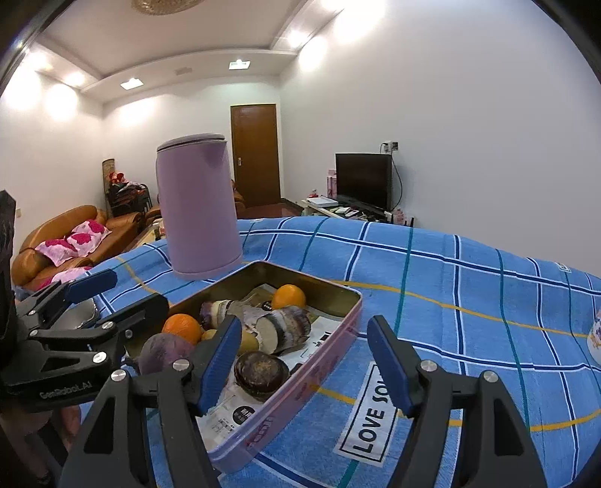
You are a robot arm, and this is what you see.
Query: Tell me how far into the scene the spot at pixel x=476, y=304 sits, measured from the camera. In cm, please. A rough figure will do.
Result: 24 cm
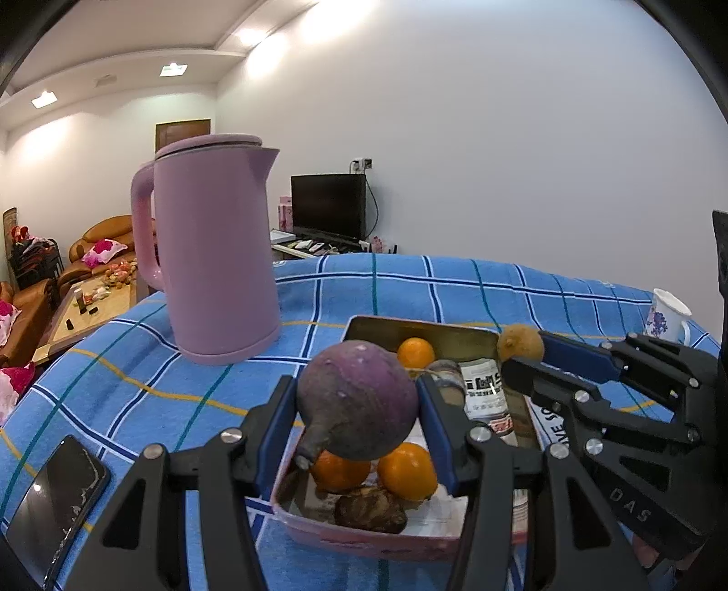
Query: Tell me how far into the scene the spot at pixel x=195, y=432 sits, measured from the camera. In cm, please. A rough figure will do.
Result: 18 cm
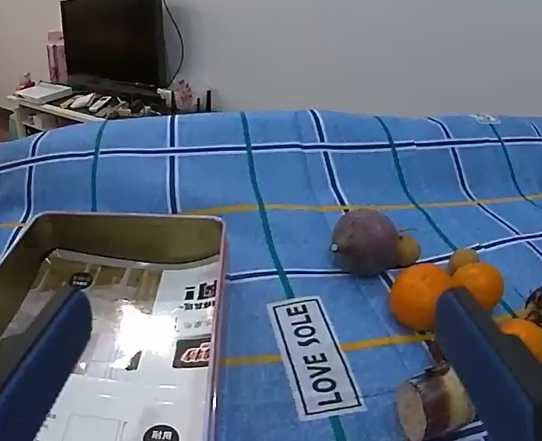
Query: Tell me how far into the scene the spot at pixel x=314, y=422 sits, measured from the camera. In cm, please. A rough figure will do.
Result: 20 cm
